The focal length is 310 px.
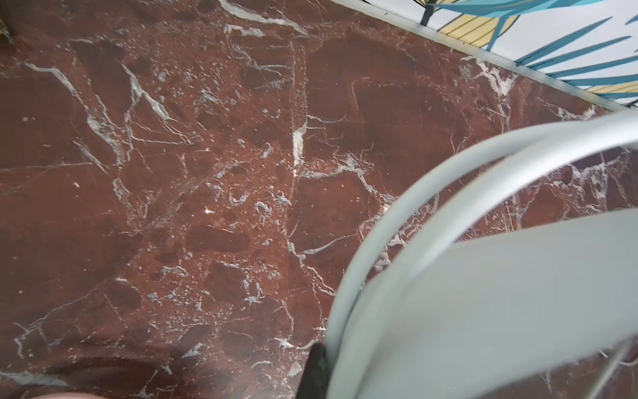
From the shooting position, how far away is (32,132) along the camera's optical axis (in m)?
0.25

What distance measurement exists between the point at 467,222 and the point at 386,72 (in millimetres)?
329

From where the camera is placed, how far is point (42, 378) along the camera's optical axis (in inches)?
9.73

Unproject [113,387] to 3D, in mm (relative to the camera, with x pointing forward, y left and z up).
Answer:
(259, 161, -138)

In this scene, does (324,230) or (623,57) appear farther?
(623,57)

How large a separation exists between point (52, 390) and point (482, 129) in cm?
48.9

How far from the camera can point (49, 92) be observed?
0.839 ft

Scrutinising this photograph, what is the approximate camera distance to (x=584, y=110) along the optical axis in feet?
1.48

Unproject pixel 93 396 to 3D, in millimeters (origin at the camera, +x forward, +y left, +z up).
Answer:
(235, 160, -131)

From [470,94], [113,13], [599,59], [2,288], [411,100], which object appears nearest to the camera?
[2,288]

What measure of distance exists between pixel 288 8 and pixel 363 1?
0.10m

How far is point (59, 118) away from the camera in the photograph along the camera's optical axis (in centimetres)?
25.7

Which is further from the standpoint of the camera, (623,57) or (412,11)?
(623,57)

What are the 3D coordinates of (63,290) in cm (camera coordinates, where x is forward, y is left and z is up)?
(25.3, 19.8, -6.5)

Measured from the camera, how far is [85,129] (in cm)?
26.2

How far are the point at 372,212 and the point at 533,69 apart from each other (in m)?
0.36

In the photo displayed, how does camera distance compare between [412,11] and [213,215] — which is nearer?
[213,215]

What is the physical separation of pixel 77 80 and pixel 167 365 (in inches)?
9.23

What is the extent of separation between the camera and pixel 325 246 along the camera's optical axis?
31.6cm

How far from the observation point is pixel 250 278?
293 millimetres

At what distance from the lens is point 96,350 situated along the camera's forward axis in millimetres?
257

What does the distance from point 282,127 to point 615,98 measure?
1.934 feet

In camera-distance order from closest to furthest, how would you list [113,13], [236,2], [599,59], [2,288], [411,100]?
[2,288]
[113,13]
[236,2]
[411,100]
[599,59]
